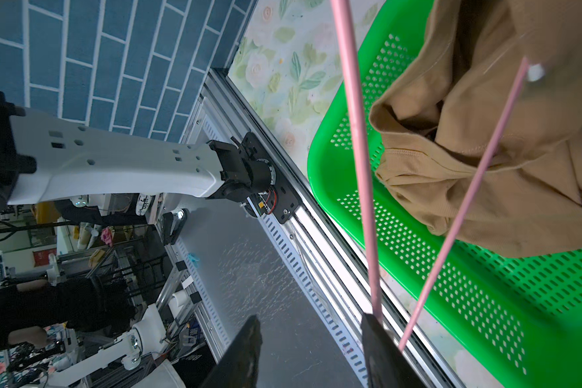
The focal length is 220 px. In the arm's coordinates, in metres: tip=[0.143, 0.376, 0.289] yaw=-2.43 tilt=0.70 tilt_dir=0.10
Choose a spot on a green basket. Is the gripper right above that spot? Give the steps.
Green basket: pixel (530, 312)
Going straight down, the gripper lands at: (413, 222)
Offset right in the image ≈ 0.125 m
Offset up in the image ≈ -0.086 m
Image right, in the arm's axes = (cos(yaw), sin(yaw)) = (cos(-2.43), sin(-2.43)) = (-0.757, -0.653)
Image up, in the arm's axes = (-sin(yaw), cos(yaw)) = (0.653, -0.757)
Move = offset right × image right + offset up × image up = 0.125 × (-0.757, -0.653) + (-0.086) × (0.653, -0.757) = (-0.151, -0.017) m
New position = tip + move = (0.143, 0.376) + (-0.151, -0.017) = (-0.008, 0.359) m
Length of the move = √((-0.151)² + (-0.017)²) = 0.152 m
Lined up (within 0.02 m)? 0.152 ≥ 0.02, so no
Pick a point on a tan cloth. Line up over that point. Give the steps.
Tan cloth: pixel (545, 205)
Going straight down, the gripper lands at: (413, 222)
Offset right in the image ≈ 0.122 m
Offset up in the image ≈ 0.035 m
Image right, in the arm's axes = (cos(yaw), sin(yaw)) = (cos(-2.43), sin(-2.43)) = (-0.757, -0.653)
Image up, in the arm's axes = (-sin(yaw), cos(yaw)) = (0.653, -0.757)
Move = offset right × image right + offset up × image up = 0.122 × (-0.757, -0.653) + 0.035 × (0.653, -0.757) = (-0.069, -0.106) m
New position = tip + move = (0.143, 0.376) + (-0.069, -0.106) = (0.074, 0.270) m
Length of the move = √((-0.069)² + (-0.106)²) = 0.126 m
Already lined up (within 0.02 m)? 0.126 ≥ 0.02, so no
